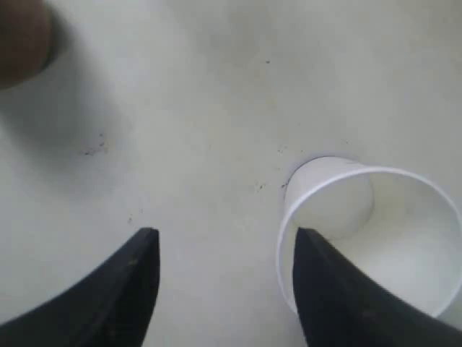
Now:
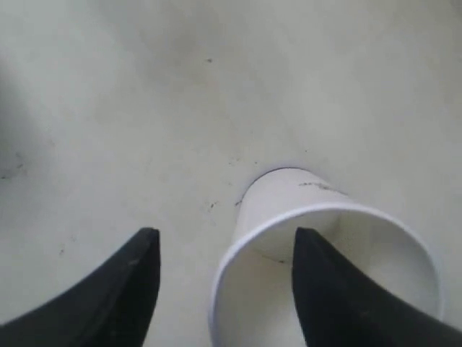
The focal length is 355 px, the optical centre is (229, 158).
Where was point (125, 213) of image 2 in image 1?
[186, 190]
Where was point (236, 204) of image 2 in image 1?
[282, 186]
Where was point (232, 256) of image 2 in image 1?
[296, 207]
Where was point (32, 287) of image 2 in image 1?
[100, 250]
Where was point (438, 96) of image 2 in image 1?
out of view
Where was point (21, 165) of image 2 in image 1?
[102, 144]
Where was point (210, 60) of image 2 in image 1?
[268, 62]
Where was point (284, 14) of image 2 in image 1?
[334, 25]
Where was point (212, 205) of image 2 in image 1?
[261, 186]
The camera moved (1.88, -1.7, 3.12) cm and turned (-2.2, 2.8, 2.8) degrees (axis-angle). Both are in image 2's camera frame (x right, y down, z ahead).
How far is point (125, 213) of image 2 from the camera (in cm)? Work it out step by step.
In image 1: (186, 190)
Lens distortion: small
Corrected for the turn = (186, 190) rotated by (2.2, -2.8, -2.8) degrees = (170, 179)
Parallax in x = 170 - 125 = 45 px
Pixels from centre = 170 - 229 = -59 px
Depth = (focal length × move right - pixels from centre × move ahead) / parallax = (355 × 1.88 - (-59) × 3.12) / 45 = (667.4 - (-184.08)) / 45 = 851.48 / 45 = 18.9 cm
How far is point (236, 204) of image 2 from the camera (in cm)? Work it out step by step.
In image 1: (282, 186)
Lens distortion: small
Corrected for the turn = (282, 186) rotated by (2.2, -2.8, -2.8) degrees = (265, 170)
Parallax in y = 170 - 204 = -34 px
Pixels from centre = 170 - 158 = 12 px
Depth = (focal length × move down - pixels from centre × move ahead) / parallax = (355 × (-1.7) - 12 × 3.12) / (-34) = (-603.5 - 37.44) / (-34) = -640.94 / (-34) = 18.9 cm
